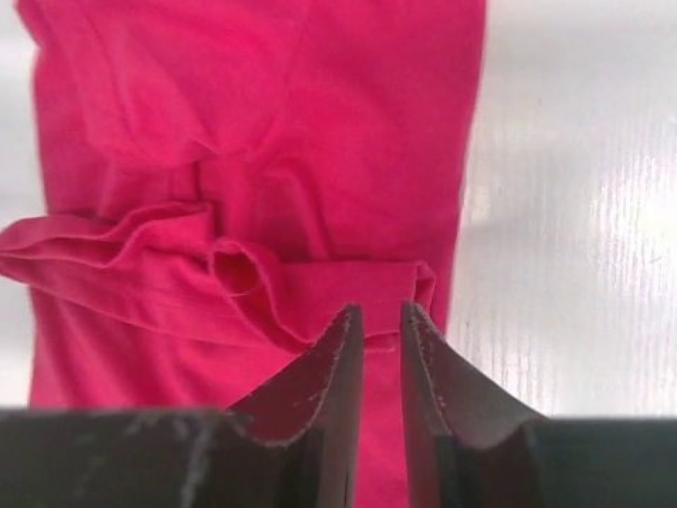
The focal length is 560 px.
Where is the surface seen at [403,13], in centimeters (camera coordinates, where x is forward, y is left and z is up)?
(22.4, -2.6, 9.8)

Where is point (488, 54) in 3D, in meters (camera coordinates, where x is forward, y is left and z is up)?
(0.225, -0.062, 0.083)

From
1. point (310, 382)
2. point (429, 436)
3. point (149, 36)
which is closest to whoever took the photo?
point (429, 436)

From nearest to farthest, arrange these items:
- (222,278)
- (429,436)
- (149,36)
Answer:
1. (429,436)
2. (222,278)
3. (149,36)

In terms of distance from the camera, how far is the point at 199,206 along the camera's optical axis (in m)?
0.263

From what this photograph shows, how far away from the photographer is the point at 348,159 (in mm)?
235

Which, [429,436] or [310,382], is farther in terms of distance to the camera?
[310,382]

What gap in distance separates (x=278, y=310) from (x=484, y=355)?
0.094 meters

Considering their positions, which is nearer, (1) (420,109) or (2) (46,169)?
(1) (420,109)

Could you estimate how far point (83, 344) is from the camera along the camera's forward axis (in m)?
0.284

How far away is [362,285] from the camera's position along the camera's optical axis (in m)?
0.224

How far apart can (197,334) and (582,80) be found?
20.1 cm

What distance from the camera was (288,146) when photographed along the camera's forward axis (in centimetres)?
24.1

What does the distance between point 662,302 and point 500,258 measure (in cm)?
6.8

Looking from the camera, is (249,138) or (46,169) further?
(46,169)

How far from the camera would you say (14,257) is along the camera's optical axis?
275 mm

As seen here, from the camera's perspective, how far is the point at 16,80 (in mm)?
313

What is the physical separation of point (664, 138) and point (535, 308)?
86mm

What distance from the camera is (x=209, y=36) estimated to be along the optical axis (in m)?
0.244

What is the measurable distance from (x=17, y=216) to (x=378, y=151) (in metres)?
0.218

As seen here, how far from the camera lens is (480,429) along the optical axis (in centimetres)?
7.0

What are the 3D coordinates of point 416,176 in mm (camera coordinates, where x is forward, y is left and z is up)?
(229, -32, 32)

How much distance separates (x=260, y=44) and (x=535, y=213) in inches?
5.38
